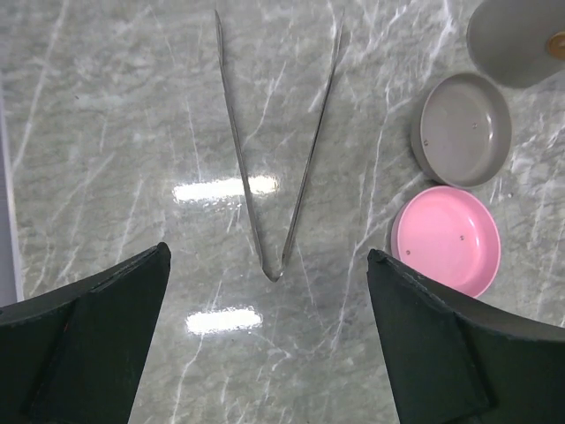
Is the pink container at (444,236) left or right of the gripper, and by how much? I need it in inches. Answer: 6.8 inches right
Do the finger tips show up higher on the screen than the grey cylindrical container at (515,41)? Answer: no
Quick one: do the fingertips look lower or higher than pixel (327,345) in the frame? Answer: higher
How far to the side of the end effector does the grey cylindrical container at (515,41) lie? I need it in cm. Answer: 21.5 centimetres right
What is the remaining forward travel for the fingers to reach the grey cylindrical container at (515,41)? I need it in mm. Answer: about 239 millimetres
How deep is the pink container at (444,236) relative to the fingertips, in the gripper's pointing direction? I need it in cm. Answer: about 12.8 centimetres
